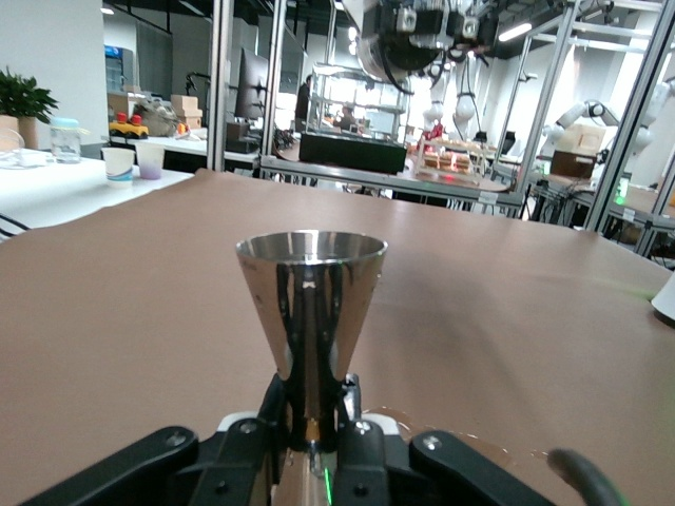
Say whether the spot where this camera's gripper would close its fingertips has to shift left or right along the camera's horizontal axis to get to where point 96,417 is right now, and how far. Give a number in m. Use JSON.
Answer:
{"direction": "left", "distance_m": 0.161}

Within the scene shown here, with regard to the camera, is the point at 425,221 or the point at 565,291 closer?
the point at 565,291

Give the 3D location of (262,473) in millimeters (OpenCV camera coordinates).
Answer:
(-20, 55, 103)

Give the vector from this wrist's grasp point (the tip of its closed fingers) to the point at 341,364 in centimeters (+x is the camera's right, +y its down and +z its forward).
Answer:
(1.0, -2.9, -3.5)

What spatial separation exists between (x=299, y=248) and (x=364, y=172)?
67.04 inches

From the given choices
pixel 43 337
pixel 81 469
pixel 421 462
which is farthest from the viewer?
pixel 43 337

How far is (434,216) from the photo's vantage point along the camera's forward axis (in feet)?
3.609

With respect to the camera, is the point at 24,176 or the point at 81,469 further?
the point at 24,176

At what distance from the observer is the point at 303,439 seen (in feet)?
0.441

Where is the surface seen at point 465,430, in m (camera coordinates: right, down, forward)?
(0.100, 0.139, 0.326)

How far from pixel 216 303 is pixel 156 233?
0.868 feet

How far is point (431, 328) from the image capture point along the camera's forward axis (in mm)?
488

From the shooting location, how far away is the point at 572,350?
1.585 ft

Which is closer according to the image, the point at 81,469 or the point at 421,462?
the point at 421,462

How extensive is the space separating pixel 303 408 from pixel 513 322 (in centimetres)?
46.8

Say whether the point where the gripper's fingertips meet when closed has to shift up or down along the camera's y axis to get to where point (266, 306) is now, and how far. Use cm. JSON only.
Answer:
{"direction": "up", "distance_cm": 4.8}

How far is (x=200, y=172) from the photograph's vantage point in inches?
47.28

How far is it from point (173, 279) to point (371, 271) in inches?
17.58

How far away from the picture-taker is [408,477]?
0.107m

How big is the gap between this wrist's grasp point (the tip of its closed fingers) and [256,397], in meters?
0.181

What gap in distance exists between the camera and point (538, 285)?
27.18 inches

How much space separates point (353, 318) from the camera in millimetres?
122

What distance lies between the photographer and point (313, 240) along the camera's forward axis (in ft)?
0.491

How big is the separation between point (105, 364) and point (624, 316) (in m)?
0.680

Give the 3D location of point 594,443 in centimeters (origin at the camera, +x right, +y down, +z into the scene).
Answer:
(20.9, 15.3, 33.3)

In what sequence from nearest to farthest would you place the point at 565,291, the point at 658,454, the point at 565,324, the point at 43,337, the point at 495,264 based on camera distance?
the point at 658,454, the point at 43,337, the point at 565,324, the point at 565,291, the point at 495,264

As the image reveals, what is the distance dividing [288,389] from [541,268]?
2.531 ft
